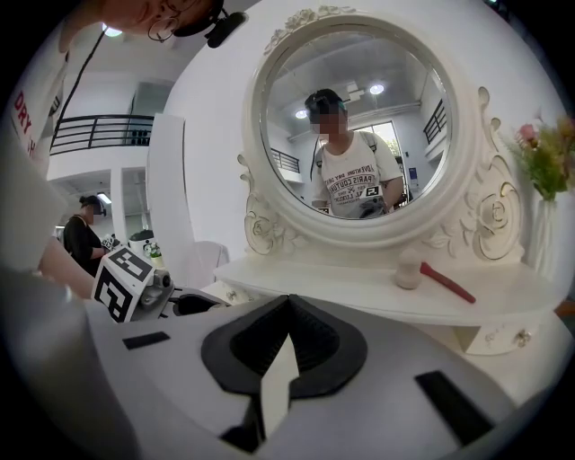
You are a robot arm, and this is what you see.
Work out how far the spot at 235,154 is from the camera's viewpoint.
43.5 centimetres
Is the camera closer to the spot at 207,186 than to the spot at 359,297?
no
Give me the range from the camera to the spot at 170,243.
76.8 centimetres
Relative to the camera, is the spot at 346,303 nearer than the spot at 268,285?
yes
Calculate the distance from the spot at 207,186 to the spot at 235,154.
30.7 centimetres
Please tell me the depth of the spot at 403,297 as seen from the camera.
14.0 centimetres
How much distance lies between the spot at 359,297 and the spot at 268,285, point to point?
16.3 centimetres
